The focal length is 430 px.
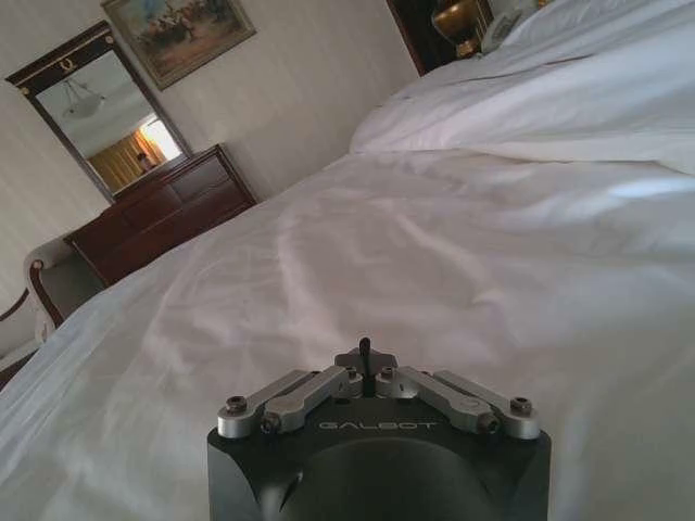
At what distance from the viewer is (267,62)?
302.1 cm

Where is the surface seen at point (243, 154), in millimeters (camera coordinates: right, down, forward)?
(-738, -811, 3156)

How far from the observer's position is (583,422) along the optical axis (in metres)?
0.21

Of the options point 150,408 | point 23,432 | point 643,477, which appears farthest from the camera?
point 23,432

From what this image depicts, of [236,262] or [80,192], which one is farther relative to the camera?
[80,192]

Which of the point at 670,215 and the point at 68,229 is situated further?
the point at 68,229

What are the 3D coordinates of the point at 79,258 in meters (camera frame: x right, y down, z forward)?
(-1.754, -0.033, 2.812)

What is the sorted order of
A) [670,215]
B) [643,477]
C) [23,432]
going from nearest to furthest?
1. [643,477]
2. [670,215]
3. [23,432]

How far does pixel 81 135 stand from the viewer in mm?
2890

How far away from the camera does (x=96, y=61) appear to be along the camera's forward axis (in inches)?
109.70

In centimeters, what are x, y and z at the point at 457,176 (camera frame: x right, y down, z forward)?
(16.8, -12.9, 62.6)

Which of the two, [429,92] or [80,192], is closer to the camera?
[429,92]

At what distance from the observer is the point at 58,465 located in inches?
17.97

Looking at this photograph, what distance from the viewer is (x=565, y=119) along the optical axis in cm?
44.8

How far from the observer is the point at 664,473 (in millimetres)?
172

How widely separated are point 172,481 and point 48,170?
3317mm

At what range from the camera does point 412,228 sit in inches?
19.82

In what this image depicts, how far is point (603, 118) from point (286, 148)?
9.771ft

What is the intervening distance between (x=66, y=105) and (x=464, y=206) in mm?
3215

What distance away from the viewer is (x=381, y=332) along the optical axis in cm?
35.6

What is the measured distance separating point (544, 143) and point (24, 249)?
3592 mm

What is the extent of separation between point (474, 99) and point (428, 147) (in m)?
0.16

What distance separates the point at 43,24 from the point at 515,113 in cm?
332.7
